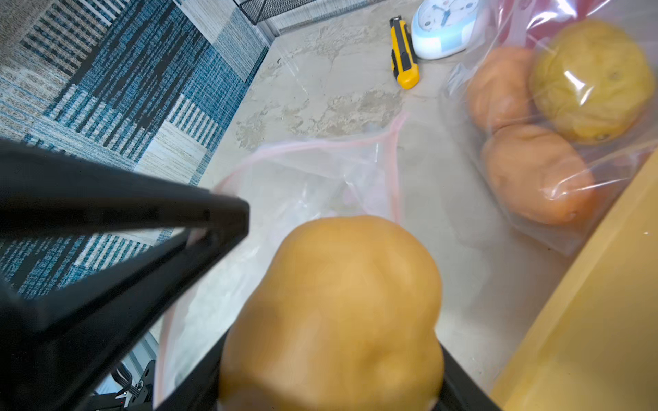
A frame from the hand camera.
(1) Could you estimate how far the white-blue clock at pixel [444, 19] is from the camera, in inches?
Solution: Roughly 12.8 in from the viewpoint.
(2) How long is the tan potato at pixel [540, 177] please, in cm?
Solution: Around 8.8 cm long.
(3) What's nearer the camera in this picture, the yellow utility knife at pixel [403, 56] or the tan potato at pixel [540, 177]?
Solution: Going with the tan potato.
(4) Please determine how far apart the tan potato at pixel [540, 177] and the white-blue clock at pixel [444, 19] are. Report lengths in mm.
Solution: Looks like 269 mm.
